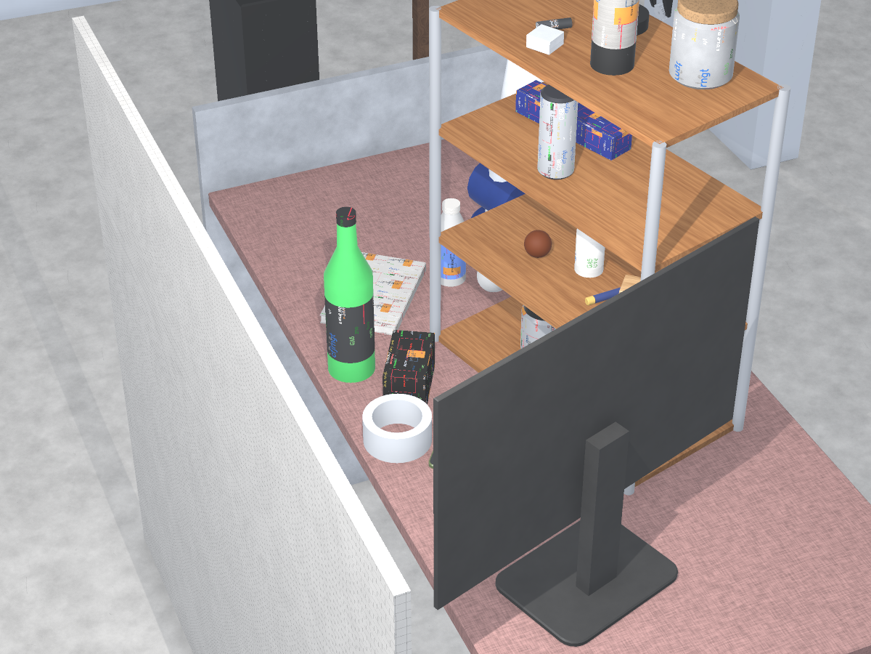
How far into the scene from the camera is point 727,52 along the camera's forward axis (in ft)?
7.74

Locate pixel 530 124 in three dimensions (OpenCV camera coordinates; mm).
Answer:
(143, -304, 2695)

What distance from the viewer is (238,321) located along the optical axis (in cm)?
235.4

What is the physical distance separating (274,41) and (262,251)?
3.545 feet

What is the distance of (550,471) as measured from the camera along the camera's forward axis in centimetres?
230.1

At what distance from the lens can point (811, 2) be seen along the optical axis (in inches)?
180.27

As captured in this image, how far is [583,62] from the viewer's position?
2.45 metres

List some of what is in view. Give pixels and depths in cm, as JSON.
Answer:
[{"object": "block", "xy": [545, 39], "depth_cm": 245.5}, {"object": "jar", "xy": [704, 43], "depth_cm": 234.1}]

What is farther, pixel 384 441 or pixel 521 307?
pixel 521 307

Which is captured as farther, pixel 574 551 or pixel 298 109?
pixel 298 109

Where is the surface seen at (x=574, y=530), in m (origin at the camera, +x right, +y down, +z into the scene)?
(0.200, 0.291, 2.574)

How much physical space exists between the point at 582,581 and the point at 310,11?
78.21 inches

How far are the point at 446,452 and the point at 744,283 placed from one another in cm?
53.3

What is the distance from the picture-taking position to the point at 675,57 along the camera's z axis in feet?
7.82

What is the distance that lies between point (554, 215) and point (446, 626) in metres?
1.04

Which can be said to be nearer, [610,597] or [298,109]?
[610,597]

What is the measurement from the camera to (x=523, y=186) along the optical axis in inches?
100.93

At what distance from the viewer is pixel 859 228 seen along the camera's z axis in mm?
4622
